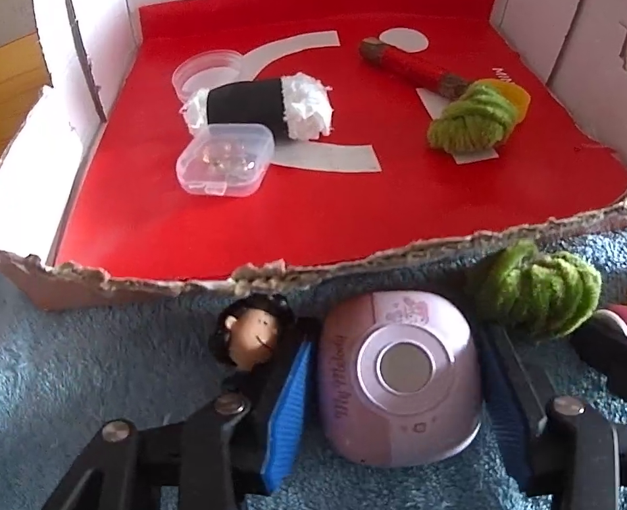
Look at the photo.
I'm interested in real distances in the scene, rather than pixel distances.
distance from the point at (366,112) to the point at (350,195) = 58 millimetres.
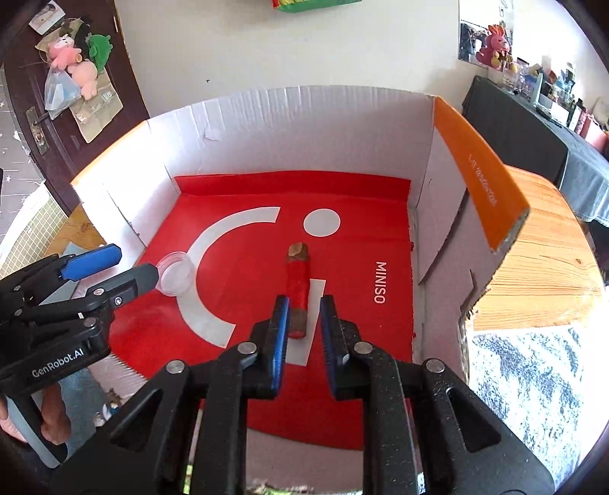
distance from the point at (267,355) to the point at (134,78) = 1710 millimetres.
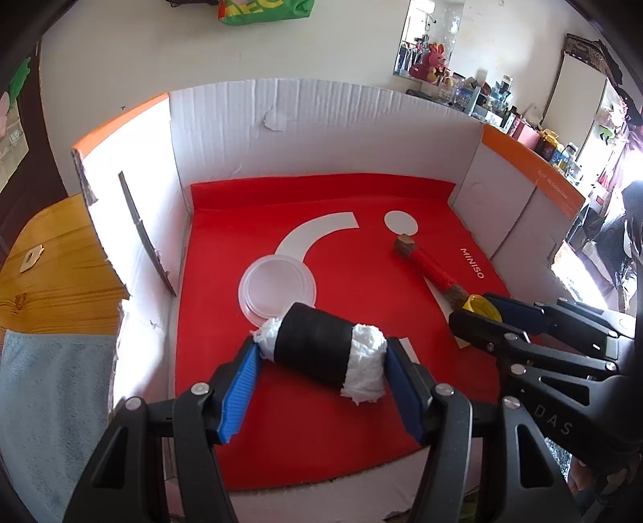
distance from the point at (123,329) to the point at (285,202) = 161 millimetres.
